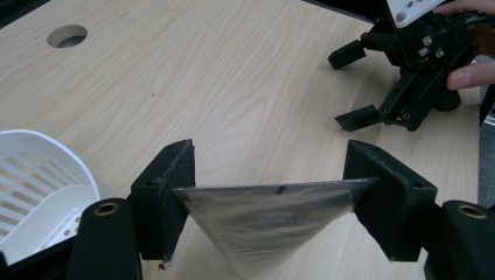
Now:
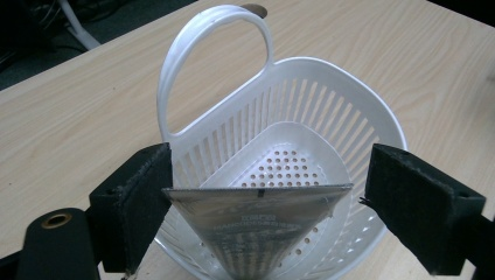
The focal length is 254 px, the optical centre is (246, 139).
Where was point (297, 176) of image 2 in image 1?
hidden
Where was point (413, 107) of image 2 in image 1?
[244, 118]
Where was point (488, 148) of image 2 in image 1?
[315, 147]
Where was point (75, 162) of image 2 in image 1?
out of view
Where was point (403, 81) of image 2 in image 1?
[235, 88]
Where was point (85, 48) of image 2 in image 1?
out of view
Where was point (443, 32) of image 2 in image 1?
[280, 22]
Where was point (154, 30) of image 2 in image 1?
out of view
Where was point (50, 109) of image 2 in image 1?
out of view
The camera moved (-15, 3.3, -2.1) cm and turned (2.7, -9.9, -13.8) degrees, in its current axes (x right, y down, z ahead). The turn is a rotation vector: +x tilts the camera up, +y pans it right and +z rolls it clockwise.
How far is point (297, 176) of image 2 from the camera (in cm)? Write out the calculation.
Same point in image 1: hidden, so can't triangulate
Depth by eye ≈ 24.4 cm
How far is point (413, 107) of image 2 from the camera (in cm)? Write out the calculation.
Same point in image 1: (244, 118)
Lens distortion: small
With the camera's turn undone = (244, 118) rotated by (-2.7, 9.9, 13.8) degrees = (292, 135)
Disparity in x = 292 − 413 = -121 px
Pixels from centre = 292 − 246 = 46 px
Depth = (focal length × move right − pixels from centre × move ahead) / disparity = (254 × (-15) − 46 × (-2.1)) / (-121) = (-3810 − (-96.6)) / (-121) = -3713.4 / (-121) = 30.7 cm
